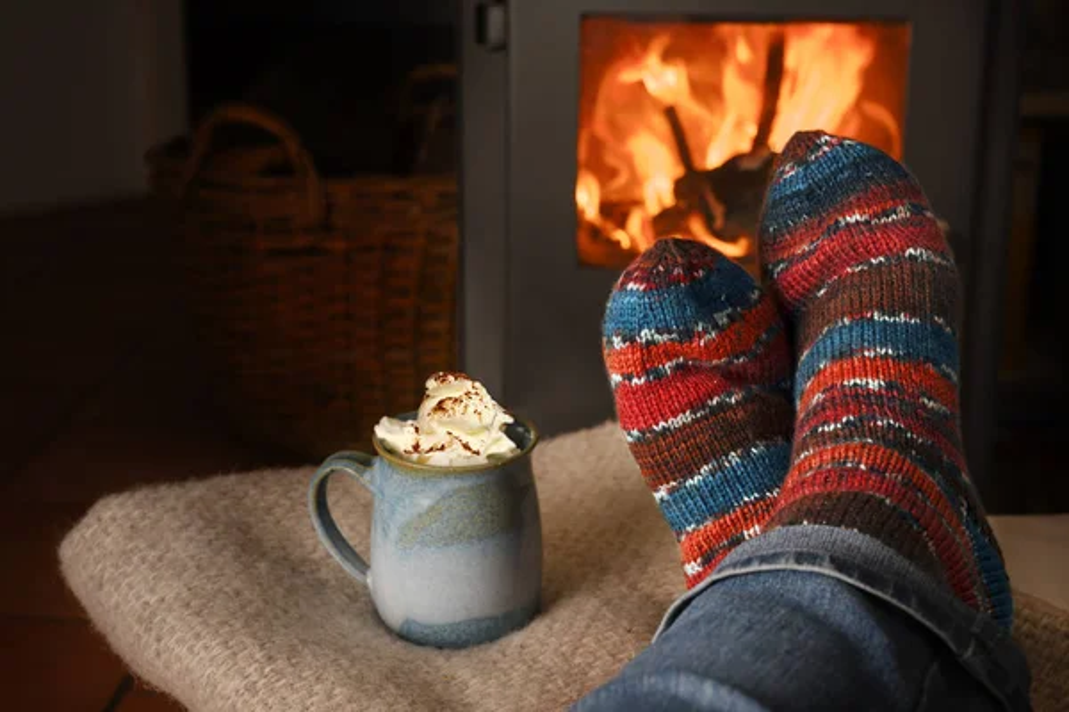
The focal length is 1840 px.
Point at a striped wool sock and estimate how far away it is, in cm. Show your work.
Position in the image: (875, 364)
Endpoints: (818, 132), (971, 606)
Size in pixels = sqrt((971 - 818)^2 + (606 - 132)^2) = 498 px
Physical size ≈ 25.6 cm
Distance from the camera = focal length * physical size / size in pixels = 1840 * 25.6 / 498 = 94.6 cm
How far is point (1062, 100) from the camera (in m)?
1.392
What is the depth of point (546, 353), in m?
1.206
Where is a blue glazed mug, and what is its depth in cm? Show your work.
Position in the image: (444, 542)
Endpoints: (312, 477), (540, 590)
Size in pixels = sqrt((540 - 312)^2 + (590 - 477)^2) = 254 px
Physical size ≈ 12.2 cm
Distance from the camera = focal length * physical size / size in pixels = 1840 * 12.2 / 254 = 88.4 cm
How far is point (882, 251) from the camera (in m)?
1.004
